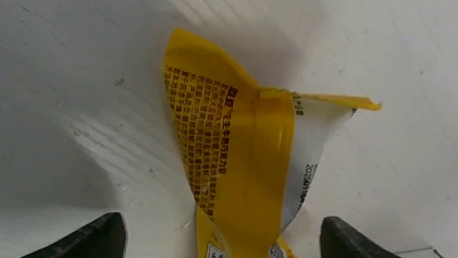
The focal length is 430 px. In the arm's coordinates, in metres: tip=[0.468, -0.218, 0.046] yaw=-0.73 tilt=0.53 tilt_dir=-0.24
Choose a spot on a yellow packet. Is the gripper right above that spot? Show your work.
Yellow packet: at (251, 140)
Where the gripper would land: (220, 223)
Error right in the image ≈ 0.009 m
Error up in the image ≈ 0.033 m
Image right, in the arm's axes = (cos(yaw), sin(yaw)) = (cos(-0.73), sin(-0.73)) = (0.745, -0.667)
Image up, in the arm's axes = (-sin(yaw), cos(yaw)) = (0.667, 0.745)
Move = error right × image right + error up × image up = 0.009 × (0.745, -0.667) + 0.033 × (0.667, 0.745) = (0.029, 0.019) m
Target = tip + move = (0.468, -0.218) + (0.029, 0.019) = (0.497, -0.199) m
Distance to move = √(0.029² + 0.019²) = 0.035 m
Lined up (within 0.02 m)? 0.035 ≥ 0.02, so no
